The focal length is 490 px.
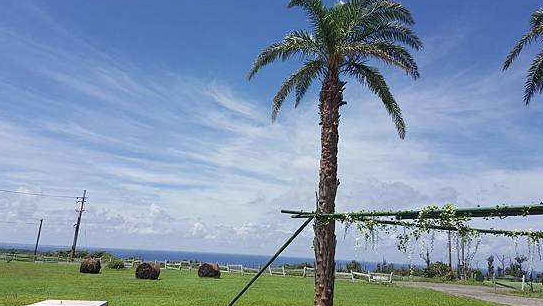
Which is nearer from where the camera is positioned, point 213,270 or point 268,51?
point 268,51

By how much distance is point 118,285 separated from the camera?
26904 mm

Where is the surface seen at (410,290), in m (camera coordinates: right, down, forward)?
(8.77, 8.66, 30.39)

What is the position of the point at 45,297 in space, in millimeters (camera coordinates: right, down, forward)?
(-9394, 6008, 20257)

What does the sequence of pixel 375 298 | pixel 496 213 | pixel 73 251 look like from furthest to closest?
pixel 73 251
pixel 375 298
pixel 496 213

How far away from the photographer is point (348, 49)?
1369cm

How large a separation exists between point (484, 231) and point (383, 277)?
32.4 meters

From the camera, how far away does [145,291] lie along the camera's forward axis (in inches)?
949

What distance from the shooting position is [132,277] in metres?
33.8

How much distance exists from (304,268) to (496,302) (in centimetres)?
2176

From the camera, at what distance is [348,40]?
1472 centimetres

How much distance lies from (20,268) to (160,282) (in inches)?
615

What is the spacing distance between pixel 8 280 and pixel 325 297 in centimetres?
2182

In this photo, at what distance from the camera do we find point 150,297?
70.9ft

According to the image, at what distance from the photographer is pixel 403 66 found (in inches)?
579

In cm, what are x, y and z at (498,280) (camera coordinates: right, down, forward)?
(2185, 1226, 4630)

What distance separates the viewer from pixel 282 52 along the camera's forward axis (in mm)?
15577

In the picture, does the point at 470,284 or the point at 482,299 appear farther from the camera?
the point at 470,284

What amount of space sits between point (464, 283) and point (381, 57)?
3340 cm

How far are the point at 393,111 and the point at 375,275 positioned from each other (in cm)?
2628

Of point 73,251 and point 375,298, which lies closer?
point 375,298

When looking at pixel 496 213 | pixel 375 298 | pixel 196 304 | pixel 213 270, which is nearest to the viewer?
pixel 496 213

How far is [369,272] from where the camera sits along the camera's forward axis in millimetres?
41723
